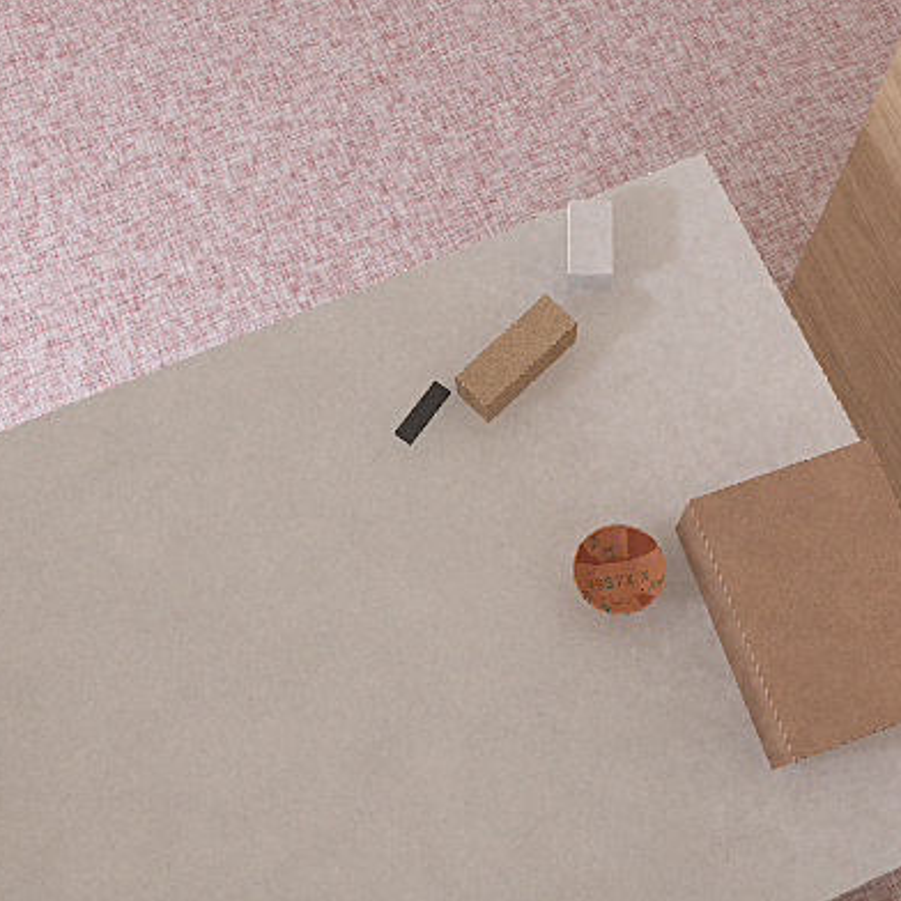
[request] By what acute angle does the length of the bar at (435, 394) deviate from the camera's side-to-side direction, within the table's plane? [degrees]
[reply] About 54°.
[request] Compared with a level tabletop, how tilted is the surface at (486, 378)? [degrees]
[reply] About 0°.
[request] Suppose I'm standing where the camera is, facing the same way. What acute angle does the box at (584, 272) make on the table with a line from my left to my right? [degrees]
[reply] About 88°.
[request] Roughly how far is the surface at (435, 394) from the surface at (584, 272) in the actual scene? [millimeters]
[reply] About 193 millimeters.
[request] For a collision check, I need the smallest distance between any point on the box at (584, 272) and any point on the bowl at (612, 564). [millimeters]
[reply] About 260 millimeters.
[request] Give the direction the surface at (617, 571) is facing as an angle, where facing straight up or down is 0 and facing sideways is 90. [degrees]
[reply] About 1°.
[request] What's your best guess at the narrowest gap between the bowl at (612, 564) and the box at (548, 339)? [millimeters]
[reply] About 158 millimeters.
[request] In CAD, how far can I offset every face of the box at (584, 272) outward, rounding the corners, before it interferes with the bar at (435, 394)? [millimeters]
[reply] About 164 millimeters.
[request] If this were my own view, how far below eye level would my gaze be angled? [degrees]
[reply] About 71°.
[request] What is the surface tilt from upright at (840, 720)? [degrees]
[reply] About 90°.
